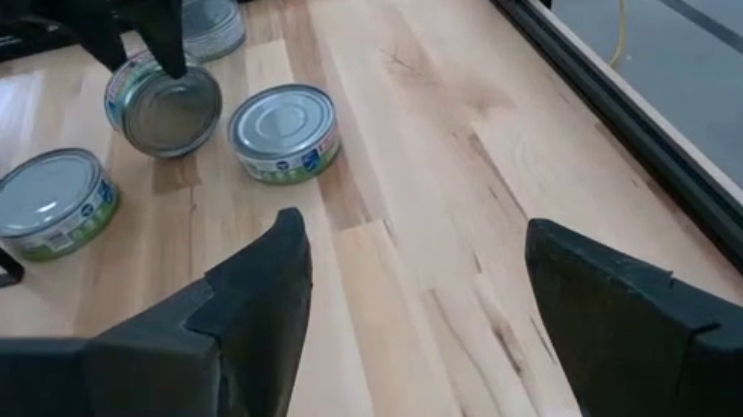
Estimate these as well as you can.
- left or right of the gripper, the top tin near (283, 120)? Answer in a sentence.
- For alignment with the top tin near (283, 120), the direction of travel is left.
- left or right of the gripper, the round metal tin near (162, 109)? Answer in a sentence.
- For alignment with the round metal tin near (162, 109), the direction of travel is left.
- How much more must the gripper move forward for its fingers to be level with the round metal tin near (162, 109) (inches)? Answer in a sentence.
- For the fingertips to be even with the round metal tin near (162, 109), the arm must advance 11.0 inches.
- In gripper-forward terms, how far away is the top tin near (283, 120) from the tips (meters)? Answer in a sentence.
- For the fingertips to be even with the top tin near (283, 120), the arm must advance 0.274 meters.
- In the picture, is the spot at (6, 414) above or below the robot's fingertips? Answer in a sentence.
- In the picture, the spot at (6, 414) is below the robot's fingertips.
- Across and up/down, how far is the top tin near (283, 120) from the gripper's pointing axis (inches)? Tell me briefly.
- Go 3.4 inches to the left and 2.2 inches down.
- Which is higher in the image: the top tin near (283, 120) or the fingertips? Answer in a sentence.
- In the image, the top tin near (283, 120) appears higher than the fingertips.
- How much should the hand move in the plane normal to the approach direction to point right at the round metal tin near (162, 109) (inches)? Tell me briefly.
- Go 7.2 inches to the left and 1.9 inches down.
